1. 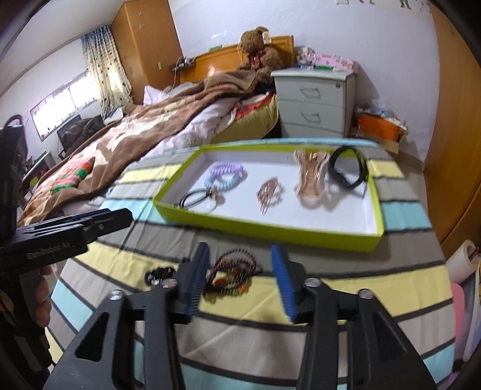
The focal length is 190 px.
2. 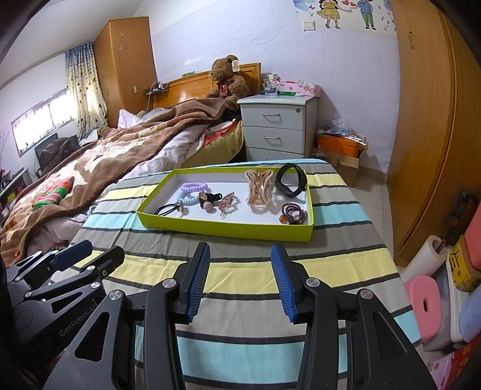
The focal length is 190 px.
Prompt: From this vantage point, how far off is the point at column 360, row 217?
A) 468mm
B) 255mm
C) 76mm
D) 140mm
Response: B) 255mm

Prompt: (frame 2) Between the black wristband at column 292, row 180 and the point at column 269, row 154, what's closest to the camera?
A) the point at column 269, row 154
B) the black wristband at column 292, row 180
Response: B) the black wristband at column 292, row 180

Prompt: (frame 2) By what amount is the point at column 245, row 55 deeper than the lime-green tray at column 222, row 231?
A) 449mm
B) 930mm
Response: B) 930mm

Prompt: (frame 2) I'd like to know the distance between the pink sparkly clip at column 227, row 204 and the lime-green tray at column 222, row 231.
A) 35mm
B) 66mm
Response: B) 66mm

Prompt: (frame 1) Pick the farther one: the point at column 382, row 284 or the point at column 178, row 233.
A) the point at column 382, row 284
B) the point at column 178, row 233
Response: B) the point at column 178, row 233

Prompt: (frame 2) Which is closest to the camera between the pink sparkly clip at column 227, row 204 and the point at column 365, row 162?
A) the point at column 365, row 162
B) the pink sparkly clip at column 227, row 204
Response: B) the pink sparkly clip at column 227, row 204

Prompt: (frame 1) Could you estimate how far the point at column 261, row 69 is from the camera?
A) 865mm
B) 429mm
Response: A) 865mm

